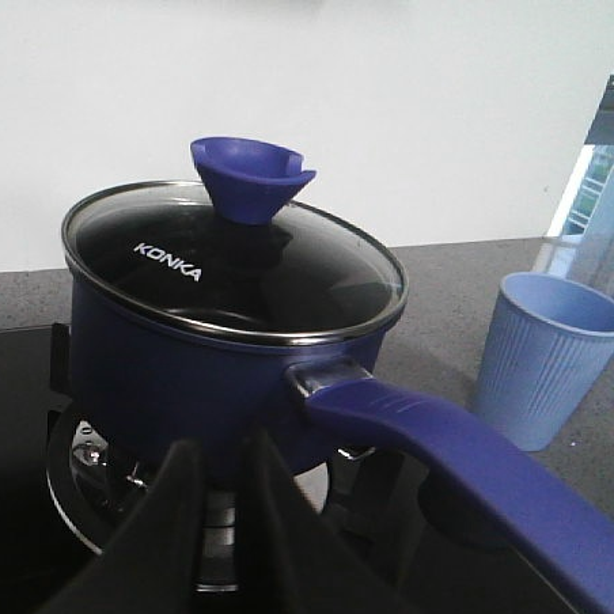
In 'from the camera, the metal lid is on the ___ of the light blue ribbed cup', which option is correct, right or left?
left
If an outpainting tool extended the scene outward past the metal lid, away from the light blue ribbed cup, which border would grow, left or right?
left
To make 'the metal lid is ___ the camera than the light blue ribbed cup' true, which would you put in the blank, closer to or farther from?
closer to
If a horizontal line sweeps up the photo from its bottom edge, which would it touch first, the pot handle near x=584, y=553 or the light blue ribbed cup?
the pot handle
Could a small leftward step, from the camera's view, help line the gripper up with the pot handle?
no
